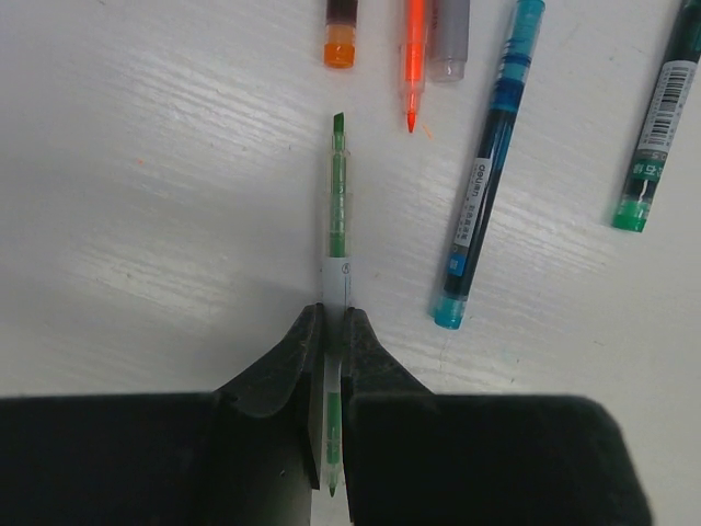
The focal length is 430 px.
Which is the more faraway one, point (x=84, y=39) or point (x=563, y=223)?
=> point (x=563, y=223)
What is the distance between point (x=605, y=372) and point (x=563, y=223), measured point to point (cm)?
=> 6.5 cm
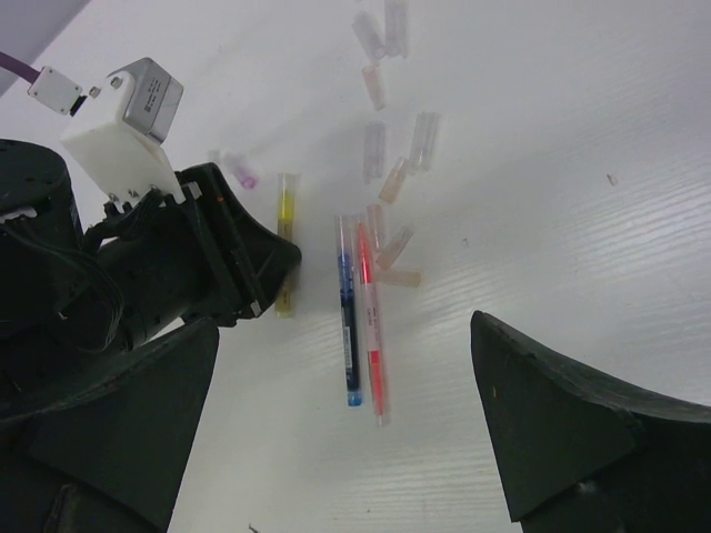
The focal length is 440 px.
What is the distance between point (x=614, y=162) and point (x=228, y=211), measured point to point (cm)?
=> 22.6 cm
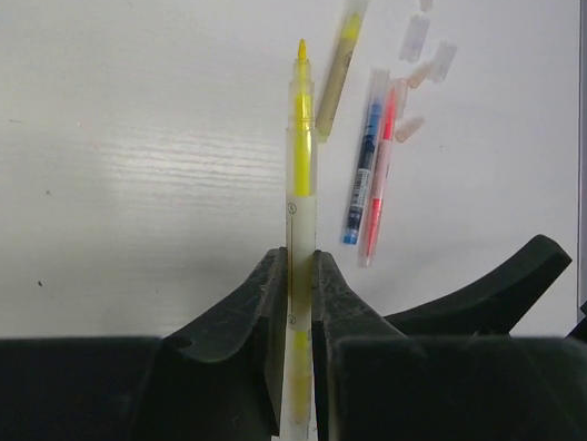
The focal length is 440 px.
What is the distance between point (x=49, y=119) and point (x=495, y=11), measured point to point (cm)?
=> 42.9 cm
